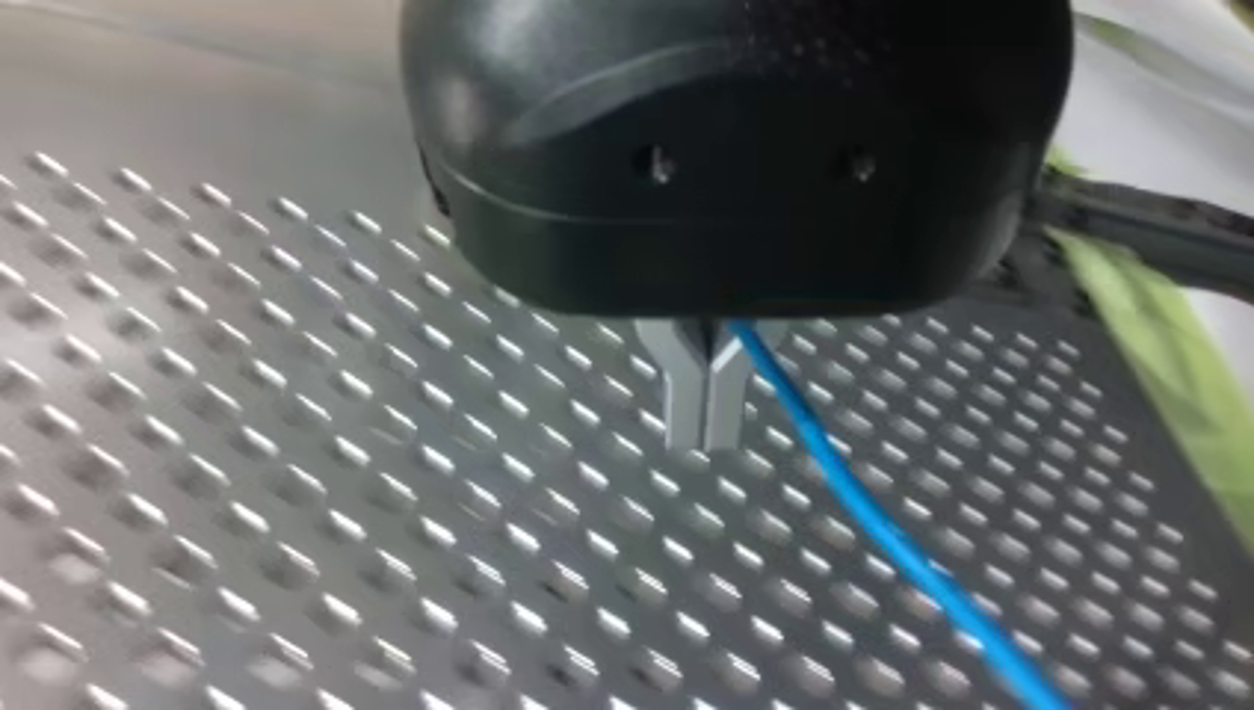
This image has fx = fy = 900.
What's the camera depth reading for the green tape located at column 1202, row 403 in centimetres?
About 35.3 cm
